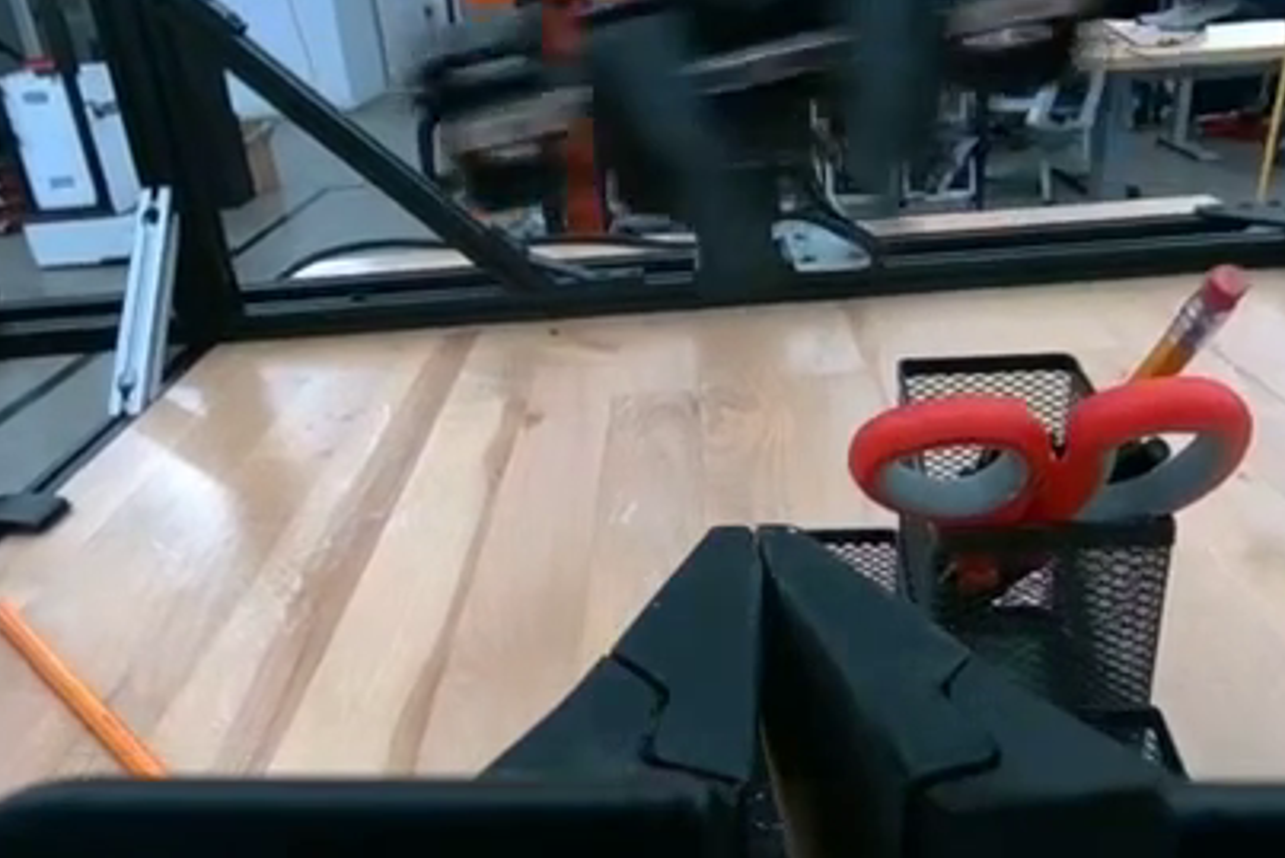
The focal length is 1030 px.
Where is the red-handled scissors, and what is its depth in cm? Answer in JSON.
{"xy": [1037, 483], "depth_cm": 21.0}
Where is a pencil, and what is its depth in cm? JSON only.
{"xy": [11, 629], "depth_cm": 40.2}
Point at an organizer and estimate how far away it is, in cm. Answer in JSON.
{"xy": [1066, 626], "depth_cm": 24.8}
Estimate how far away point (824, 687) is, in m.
0.075
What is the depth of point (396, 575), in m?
0.419
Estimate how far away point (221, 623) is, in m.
0.398
